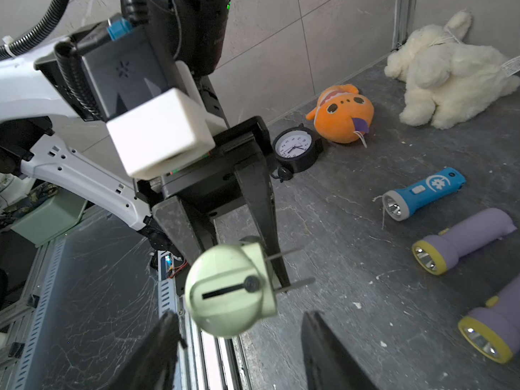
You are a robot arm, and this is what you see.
Input: How far to the left or right of where the gripper is pointing is the blue flashlight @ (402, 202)? Reply in plain English.
Output: The lateral move that lines the hand up with the blue flashlight is 24.9 cm right.
Input: what is distance of the blue flashlight to the camera
Reply in plain English.
Output: The picture puts the blue flashlight at a depth of 37.9 cm.
